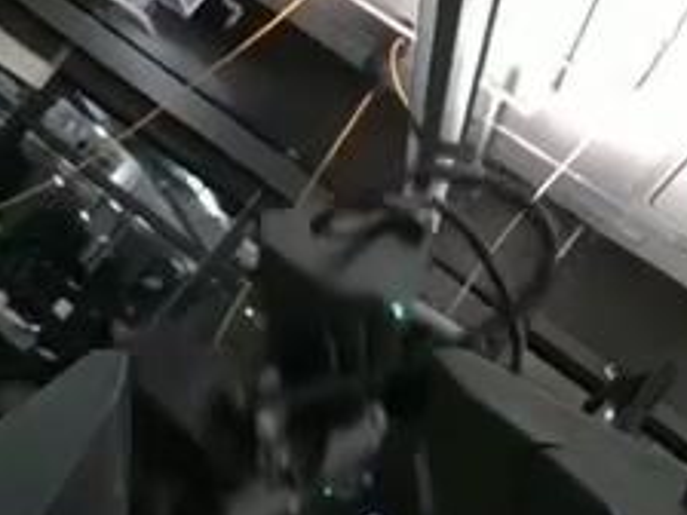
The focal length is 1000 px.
<question>Estimate depth: point (50, 243).</question>
<answer>12.3 ft</answer>
<question>What's the z-distance of point (685, 167) from the camera?</question>
<answer>12.6 ft</answer>
<question>Point (642, 209) is how far from the camera?</question>
<answer>14.0 ft</answer>
<question>Find the distance between point (587, 350) and point (642, 209).</question>
<answer>2.1 ft</answer>
<question>In this picture, how far from the camera is point (587, 350)?</question>
<answer>14.5 ft</answer>
<question>i need the depth for point (136, 234)</question>
<answer>12.9 ft</answer>
